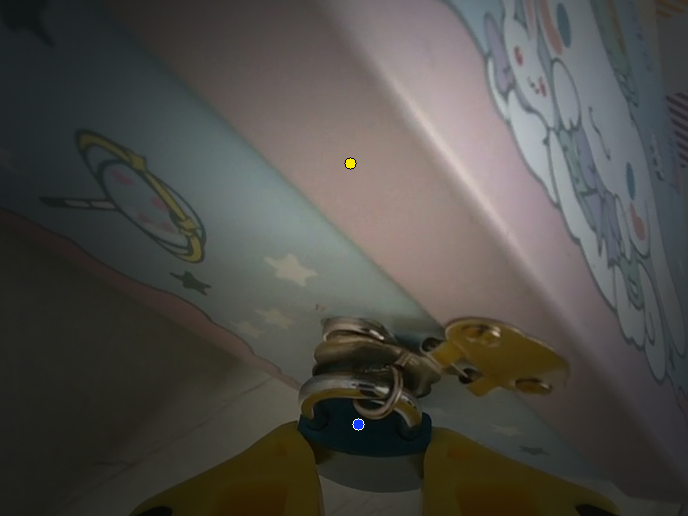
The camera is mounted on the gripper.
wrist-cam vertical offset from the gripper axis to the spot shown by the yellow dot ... up 6.2 cm
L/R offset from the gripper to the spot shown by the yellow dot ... left 0.3 cm
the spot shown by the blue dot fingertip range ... 1.7 cm
